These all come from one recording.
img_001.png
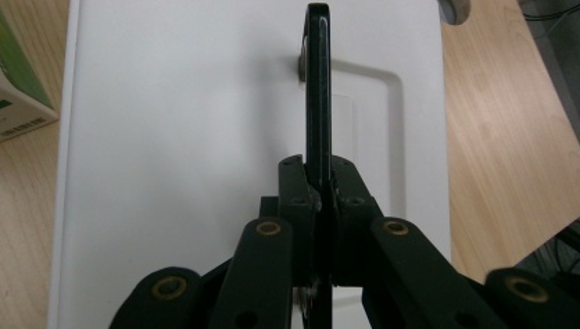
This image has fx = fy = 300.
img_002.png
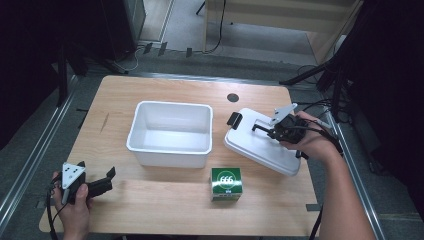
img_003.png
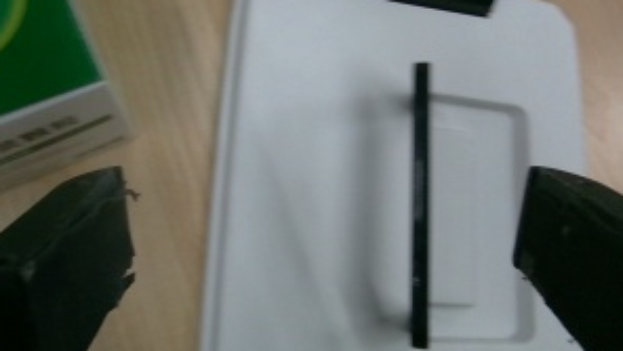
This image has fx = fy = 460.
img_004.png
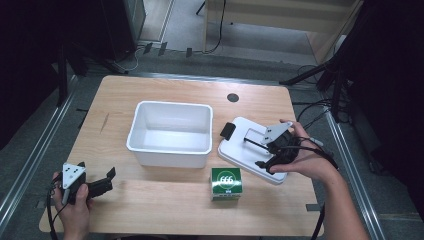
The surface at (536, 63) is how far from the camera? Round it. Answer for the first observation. It's 31 cm away.
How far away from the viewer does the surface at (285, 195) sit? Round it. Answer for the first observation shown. Roughly 8 cm from the viewpoint.
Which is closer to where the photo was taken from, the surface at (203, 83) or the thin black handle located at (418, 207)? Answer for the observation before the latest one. The thin black handle located at (418, 207) is nearer the lens.
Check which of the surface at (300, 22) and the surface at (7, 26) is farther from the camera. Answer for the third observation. The surface at (300, 22) is the more distant one.
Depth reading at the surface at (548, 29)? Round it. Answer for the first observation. 128 cm.
